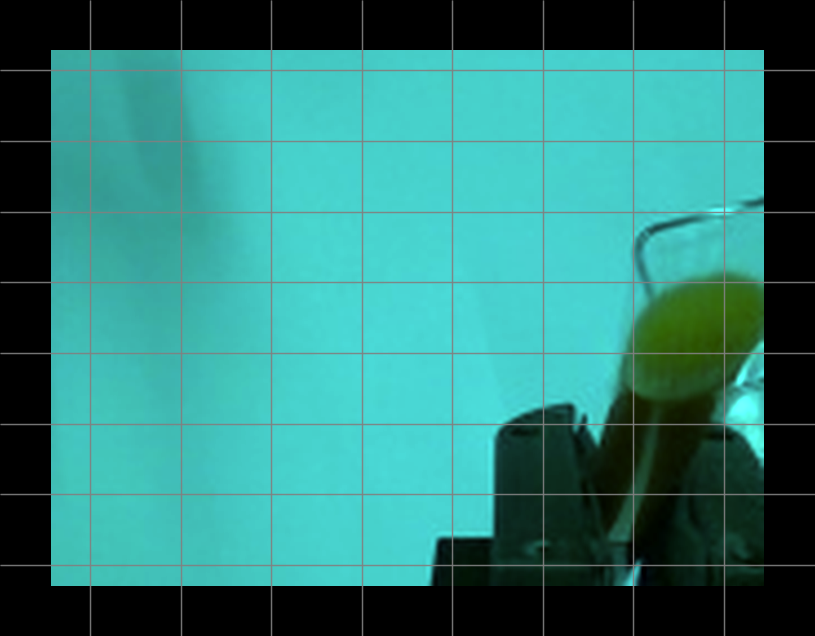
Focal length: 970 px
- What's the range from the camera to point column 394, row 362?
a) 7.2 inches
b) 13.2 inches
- b
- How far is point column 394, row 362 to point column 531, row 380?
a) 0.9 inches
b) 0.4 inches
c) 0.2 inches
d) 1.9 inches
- d
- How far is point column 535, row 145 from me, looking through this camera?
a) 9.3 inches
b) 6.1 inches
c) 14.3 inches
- c
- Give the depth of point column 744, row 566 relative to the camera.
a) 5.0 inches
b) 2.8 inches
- b
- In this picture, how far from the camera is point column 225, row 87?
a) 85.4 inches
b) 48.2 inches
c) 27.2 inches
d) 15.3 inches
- d
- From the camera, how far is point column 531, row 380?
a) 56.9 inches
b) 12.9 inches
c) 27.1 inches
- b
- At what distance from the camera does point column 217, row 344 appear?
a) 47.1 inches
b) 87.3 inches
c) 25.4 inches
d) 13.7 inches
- d
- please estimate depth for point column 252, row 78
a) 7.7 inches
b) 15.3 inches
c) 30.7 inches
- b
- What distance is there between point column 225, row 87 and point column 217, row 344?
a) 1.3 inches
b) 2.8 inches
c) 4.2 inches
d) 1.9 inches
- c
